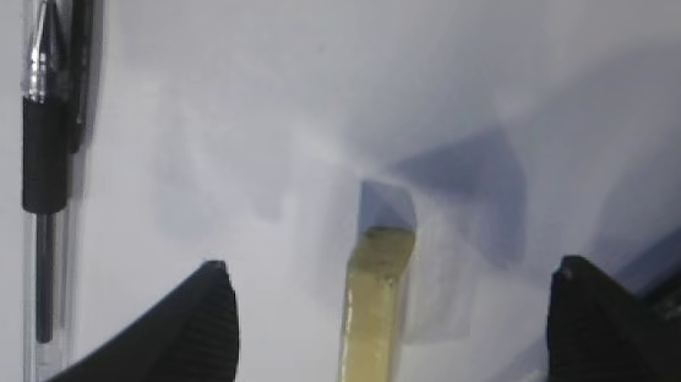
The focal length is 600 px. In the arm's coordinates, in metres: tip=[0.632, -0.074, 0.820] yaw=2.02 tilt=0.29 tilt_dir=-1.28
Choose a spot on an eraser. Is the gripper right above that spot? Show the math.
Eraser: pixel (371, 326)
Where the gripper would land: (392, 267)
Gap right in the image ≈ -0.004 m
Gap up in the image ≈ -0.013 m
Image right, in the arm's axes = (cos(yaw), sin(yaw)) = (cos(2.02), sin(2.02)) = (-0.434, 0.901)
Image up, in the arm's axes = (-sin(yaw), cos(yaw)) = (-0.901, -0.434)
Move = gap right × image right + gap up × image up = -0.004 × (-0.434, 0.901) + (-0.013) × (-0.901, -0.434) = (0.013, 0.002) m
Goal = tip + move = (0.632, -0.074) + (0.013, 0.002) = (0.645, -0.072) m
Distance to move = √(0.013² + 0.002²) = 0.013 m
Lined up (within 0.02 m)? 0.013 < 0.02, so yes
